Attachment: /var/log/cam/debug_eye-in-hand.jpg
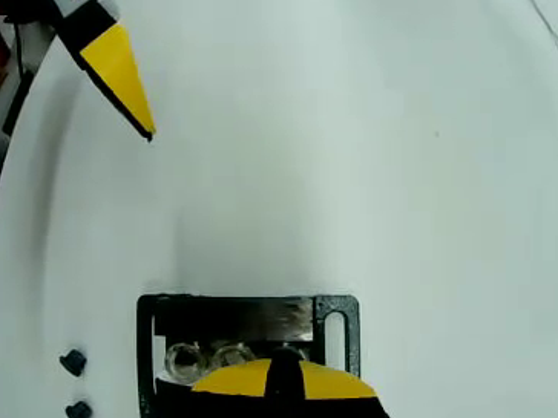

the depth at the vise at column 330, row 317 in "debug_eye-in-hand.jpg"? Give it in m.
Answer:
0.188 m
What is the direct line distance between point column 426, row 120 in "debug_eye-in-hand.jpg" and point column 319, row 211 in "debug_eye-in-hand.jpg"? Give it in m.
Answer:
0.114 m
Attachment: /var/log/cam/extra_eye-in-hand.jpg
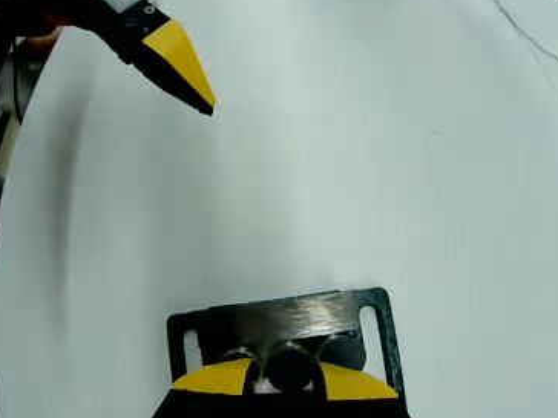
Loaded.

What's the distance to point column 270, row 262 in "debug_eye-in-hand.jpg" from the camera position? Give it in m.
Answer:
0.200 m
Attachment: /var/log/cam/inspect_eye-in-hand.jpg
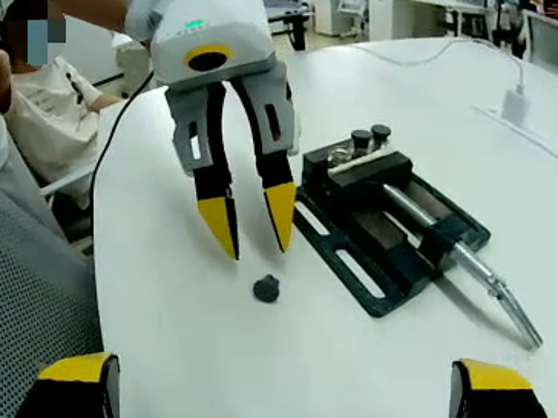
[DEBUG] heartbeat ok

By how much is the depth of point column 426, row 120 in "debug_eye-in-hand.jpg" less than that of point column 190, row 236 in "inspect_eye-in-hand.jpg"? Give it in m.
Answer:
0.061 m
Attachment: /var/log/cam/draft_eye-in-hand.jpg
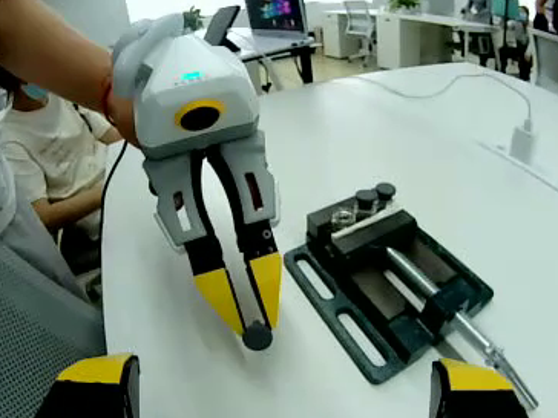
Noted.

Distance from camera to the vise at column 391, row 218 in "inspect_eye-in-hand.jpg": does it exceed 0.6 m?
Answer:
nope
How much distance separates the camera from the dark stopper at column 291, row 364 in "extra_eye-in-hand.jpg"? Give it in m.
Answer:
0.115 m
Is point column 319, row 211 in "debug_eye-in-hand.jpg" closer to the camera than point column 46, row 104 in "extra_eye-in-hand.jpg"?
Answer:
yep
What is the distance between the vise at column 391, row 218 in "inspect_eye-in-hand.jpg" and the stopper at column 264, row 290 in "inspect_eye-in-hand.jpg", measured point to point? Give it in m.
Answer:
0.119 m
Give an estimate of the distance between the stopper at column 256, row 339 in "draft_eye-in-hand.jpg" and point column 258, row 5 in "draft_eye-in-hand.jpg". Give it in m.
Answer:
0.992 m
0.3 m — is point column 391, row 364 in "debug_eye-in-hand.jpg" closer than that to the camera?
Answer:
yep
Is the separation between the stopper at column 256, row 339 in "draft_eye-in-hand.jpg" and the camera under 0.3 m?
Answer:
yep
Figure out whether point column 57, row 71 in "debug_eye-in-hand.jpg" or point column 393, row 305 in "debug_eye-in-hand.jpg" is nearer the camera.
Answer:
point column 393, row 305 in "debug_eye-in-hand.jpg"
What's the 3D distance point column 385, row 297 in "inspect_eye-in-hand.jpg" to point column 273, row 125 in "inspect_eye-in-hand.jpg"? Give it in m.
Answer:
0.143 m
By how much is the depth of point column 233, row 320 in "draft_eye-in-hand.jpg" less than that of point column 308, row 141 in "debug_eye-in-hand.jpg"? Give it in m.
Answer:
0.029 m
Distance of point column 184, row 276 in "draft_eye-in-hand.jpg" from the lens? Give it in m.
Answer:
0.310 m
